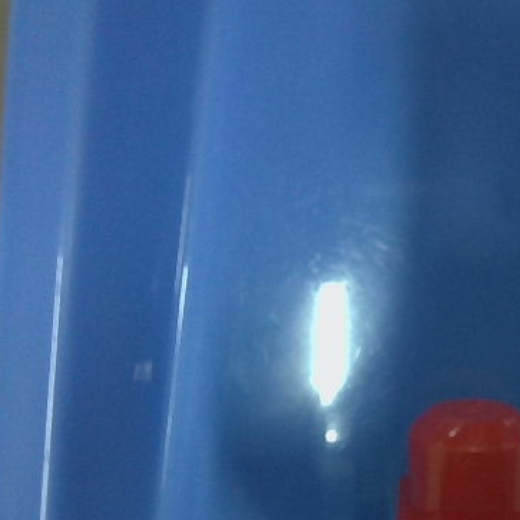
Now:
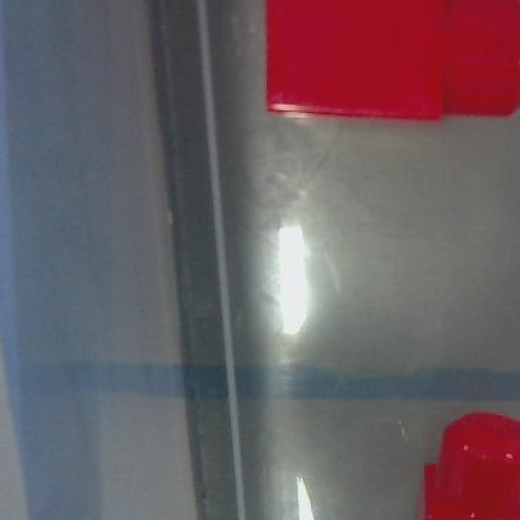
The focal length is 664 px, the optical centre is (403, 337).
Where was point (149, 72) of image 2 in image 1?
out of view
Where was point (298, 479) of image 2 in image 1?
out of view
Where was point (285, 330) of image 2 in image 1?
out of view
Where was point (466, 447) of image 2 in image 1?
moved
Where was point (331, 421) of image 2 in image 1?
out of view
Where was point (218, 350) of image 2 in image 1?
out of view
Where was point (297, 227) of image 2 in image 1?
out of view
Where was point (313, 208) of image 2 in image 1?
out of view
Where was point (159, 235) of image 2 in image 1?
out of view
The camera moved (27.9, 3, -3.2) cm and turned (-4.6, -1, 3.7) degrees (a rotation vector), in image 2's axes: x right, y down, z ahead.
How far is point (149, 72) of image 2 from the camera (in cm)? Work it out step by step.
Same point in image 1: out of view, so can't triangulate
Depth by eye ≈ 16.9 cm
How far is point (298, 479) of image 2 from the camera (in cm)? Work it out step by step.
Same point in image 1: out of view, so can't triangulate
Depth by eye ≈ 19.9 cm
